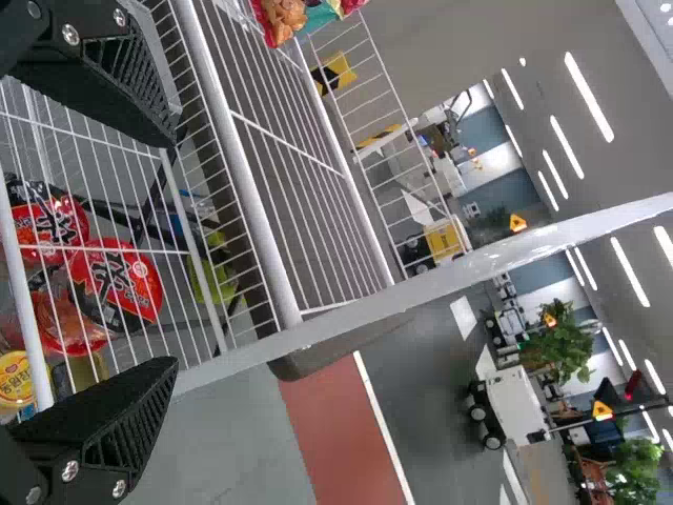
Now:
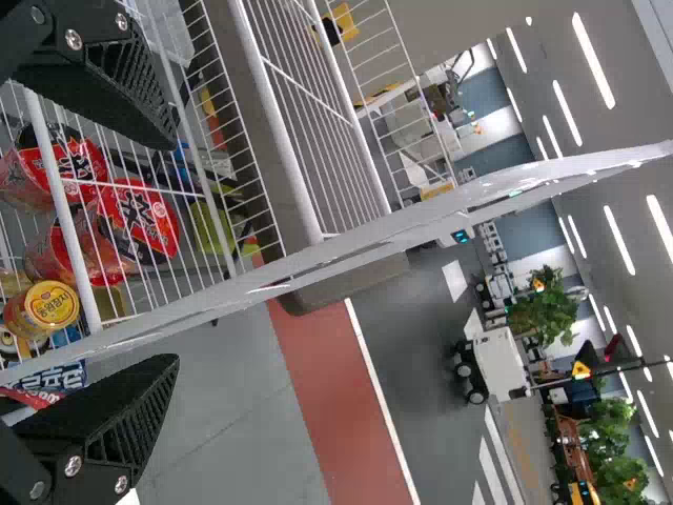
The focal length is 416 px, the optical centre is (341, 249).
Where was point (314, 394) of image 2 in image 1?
[320, 447]
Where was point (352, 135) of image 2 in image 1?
[343, 186]
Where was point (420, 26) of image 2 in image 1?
[416, 70]
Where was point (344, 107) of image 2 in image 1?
[334, 158]
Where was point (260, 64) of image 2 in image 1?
[229, 121]
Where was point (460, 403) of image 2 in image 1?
[475, 449]
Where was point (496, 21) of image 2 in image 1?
[491, 63]
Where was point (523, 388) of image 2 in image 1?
[541, 431]
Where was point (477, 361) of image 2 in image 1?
[491, 403]
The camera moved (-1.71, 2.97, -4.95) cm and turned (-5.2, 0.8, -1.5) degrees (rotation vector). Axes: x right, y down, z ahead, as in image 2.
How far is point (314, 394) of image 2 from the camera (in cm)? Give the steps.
Same point in image 1: (320, 447)
Lens distortion: small
With the camera's turn undone = (320, 447) rotated by (5.2, -0.8, 1.5) degrees = (311, 402)
Disparity in y = 402 - 394 = 8 px, too small to triangulate
Estimated depth ≈ 206.8 cm
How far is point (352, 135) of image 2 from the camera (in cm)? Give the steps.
Same point in image 1: (343, 186)
Lens distortion: small
With the camera's turn undone = (343, 186) rotated by (5.2, -0.8, 1.5) degrees = (339, 147)
Disparity in x = 339 - 352 = -13 px
Pixels from centre = 339 - 341 = -2 px
Depth = (focal length * move right - pixels from centre * move ahead) / disparity = (416 * (-1.71) - (-2) * (-4.95)) / (-13) = (-711.36 - 9.9) / (-13) = -721.26 / (-13) = 55.5 cm
